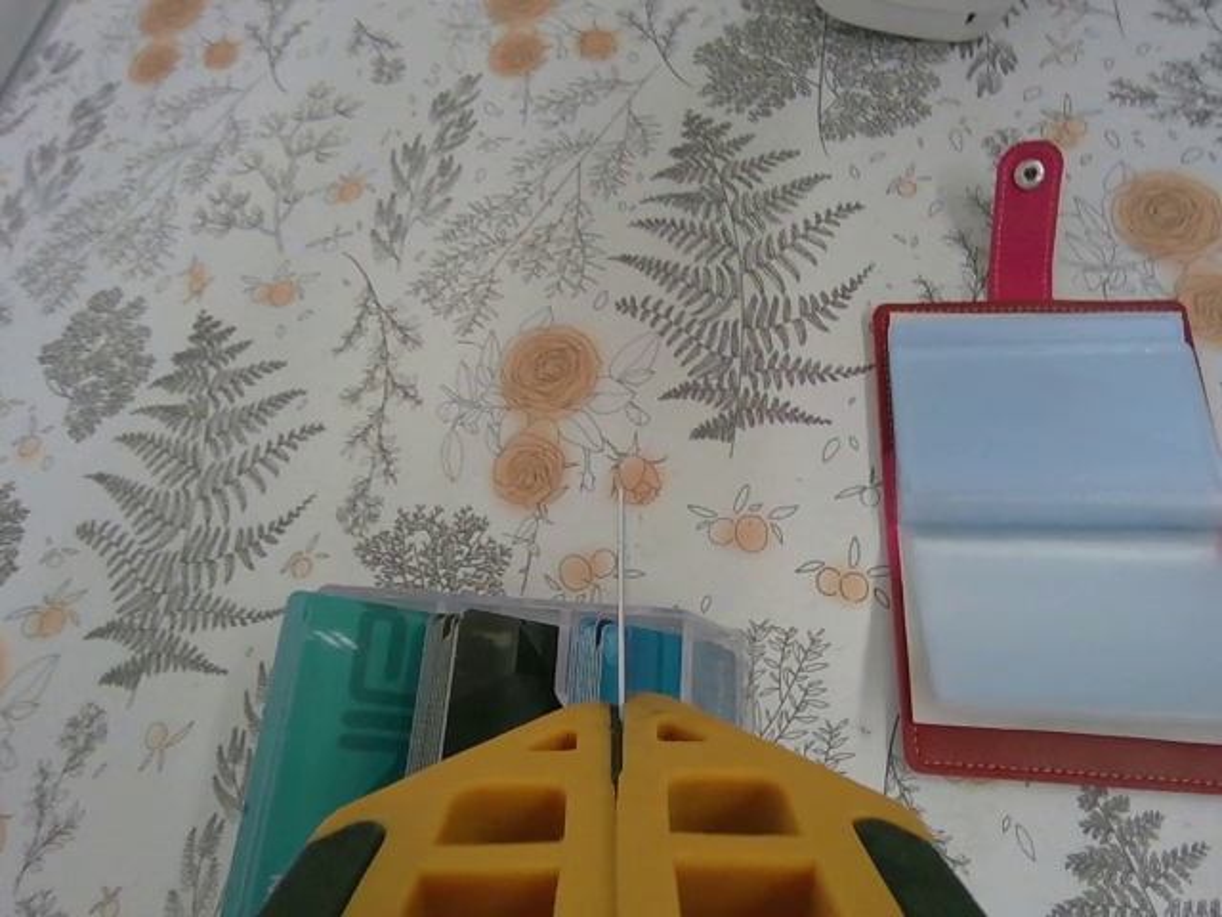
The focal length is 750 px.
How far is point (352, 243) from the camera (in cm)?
32.9
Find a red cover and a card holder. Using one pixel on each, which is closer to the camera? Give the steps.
Red cover: at (1024, 211), depth ≈ 26.7 cm
Card holder: at (1054, 467), depth ≈ 24.0 cm
Comparison: 24.0 < 26.7
Answer: card holder
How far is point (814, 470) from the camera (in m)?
0.260
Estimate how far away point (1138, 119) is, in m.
0.294
